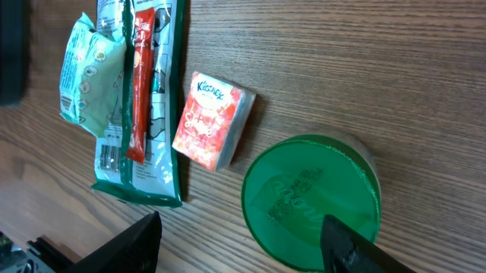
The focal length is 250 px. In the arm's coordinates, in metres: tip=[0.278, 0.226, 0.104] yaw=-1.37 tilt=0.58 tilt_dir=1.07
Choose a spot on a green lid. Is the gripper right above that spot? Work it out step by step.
Green lid: at (311, 180)
Going straight down, the gripper lands at: (270, 201)
Offset right in the picture ~ 0.020 m
Offset up in the picture ~ 0.013 m
Picture right, in the arm's axes = (cos(yaw), sin(yaw)) = (cos(-1.37), sin(-1.37)) = (0.199, -0.980)
Picture up, in the arm's axes = (-sin(yaw), cos(yaw)) = (0.980, 0.199)
Move = offset right * picture right + offset up * picture up = 0.020 * (0.199, -0.980) + 0.013 * (0.980, 0.199) = (0.017, -0.017) m
Goal = tip + move = (0.278, 0.226) + (0.017, -0.017) = (0.295, 0.209) m
Length of the move = sqrt(0.017**2 + (-0.017)**2) = 0.024 m
Lined up (within 0.02 m)? 0.024 >= 0.02, so no
